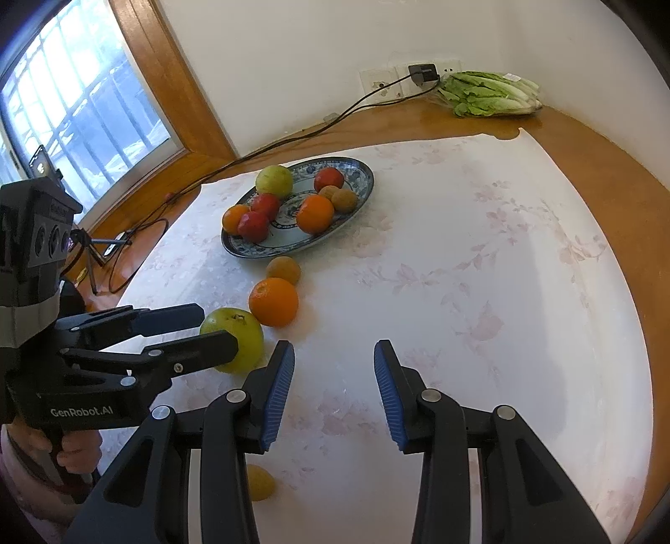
Operator: To touch the green apple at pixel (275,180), would the camera have to travel farther than the orange at pixel (273,299) is from it?
A: yes B: no
Robot: A
Operator: Dragging both straight at the camera, does the green apple reach it before the orange at pixel (273,299)?
A: no B: yes
Robot: A
